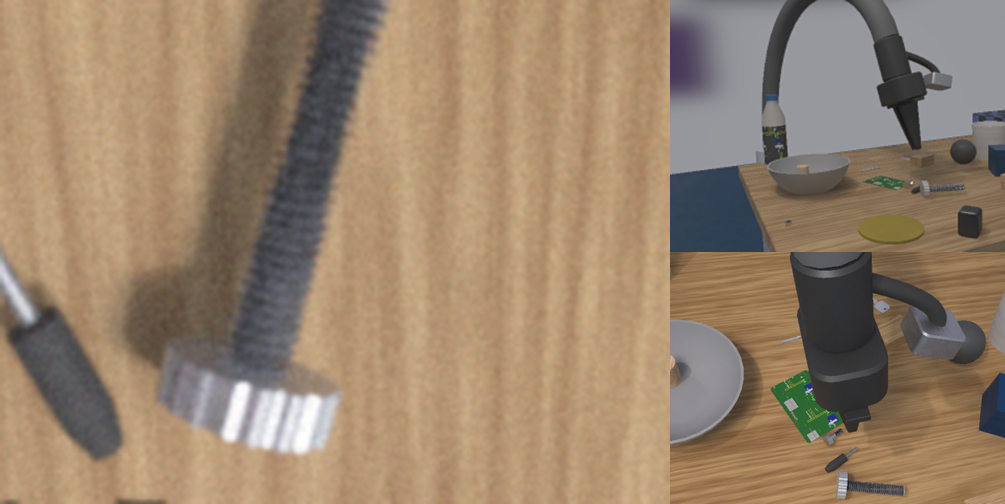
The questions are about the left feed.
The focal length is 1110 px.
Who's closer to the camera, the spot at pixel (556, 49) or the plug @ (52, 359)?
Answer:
the plug @ (52, 359)
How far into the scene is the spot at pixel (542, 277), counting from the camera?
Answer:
0.218 m
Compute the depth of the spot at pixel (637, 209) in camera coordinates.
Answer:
0.223 m
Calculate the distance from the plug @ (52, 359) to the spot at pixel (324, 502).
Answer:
0.064 m
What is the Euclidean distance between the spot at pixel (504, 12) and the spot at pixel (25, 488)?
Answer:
0.116 m
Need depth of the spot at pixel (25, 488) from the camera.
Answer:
0.186 m
